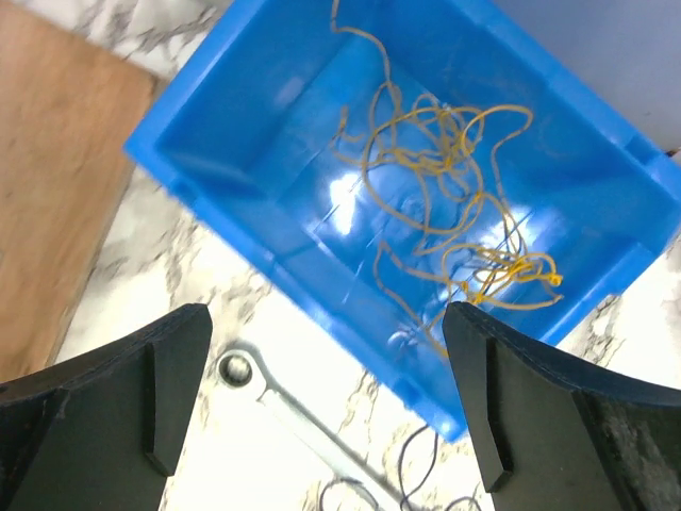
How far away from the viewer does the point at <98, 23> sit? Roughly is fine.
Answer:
296mm.
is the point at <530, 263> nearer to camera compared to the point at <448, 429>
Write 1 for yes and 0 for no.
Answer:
0
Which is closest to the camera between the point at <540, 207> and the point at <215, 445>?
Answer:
The point at <540, 207> is the nearer one.
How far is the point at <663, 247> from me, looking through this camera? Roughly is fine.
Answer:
Maybe 212mm.
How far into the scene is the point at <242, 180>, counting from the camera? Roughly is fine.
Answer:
The camera is 280mm from the point at <242, 180>.
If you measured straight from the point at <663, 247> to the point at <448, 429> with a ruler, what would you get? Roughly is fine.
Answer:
145mm
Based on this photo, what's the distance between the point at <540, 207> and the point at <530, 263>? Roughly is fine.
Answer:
The distance is about 44mm.
